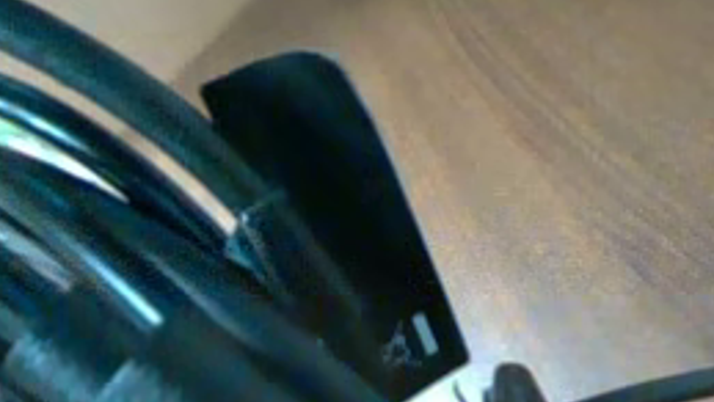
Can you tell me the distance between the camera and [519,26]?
56.8cm

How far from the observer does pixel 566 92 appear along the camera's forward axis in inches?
19.58

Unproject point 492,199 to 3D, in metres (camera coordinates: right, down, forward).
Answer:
(0.076, -0.001, 0.494)

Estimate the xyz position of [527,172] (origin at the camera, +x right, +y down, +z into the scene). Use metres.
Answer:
(0.094, -0.016, 0.484)

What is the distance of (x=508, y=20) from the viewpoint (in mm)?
583

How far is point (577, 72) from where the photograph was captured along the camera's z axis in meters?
0.499

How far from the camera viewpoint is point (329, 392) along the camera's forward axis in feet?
0.284

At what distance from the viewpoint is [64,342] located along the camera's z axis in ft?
0.276

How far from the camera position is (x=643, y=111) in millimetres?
445

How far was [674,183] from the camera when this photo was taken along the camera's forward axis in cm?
40.5

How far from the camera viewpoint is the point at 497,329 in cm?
43.7
